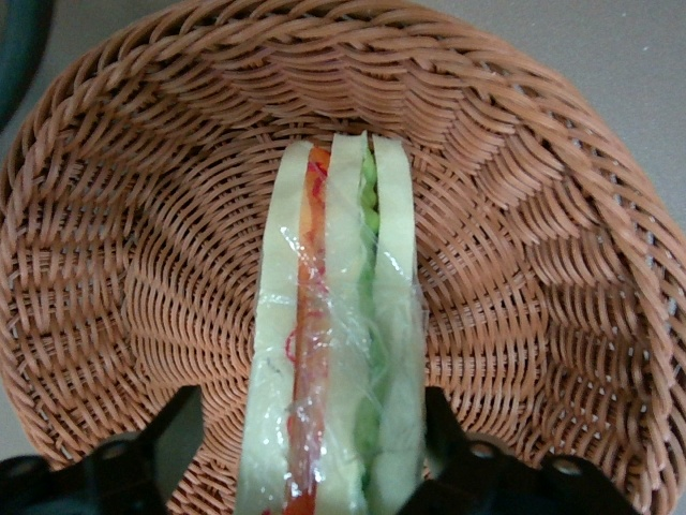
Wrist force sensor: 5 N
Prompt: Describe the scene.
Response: A sandwich in clear plastic wrap, with white bread and red and green fillings, is seen over a round brown woven basket. Black gripper fingers reach in from the bottom on either side of it. A plain grey surface shows around the basket.

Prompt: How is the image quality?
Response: Somewhat soft and grainy, but clear enough

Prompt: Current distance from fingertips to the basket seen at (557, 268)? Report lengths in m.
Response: 0.106

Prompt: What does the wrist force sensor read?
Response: 5 N

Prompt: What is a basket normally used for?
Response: It is used for holding or carrying things.

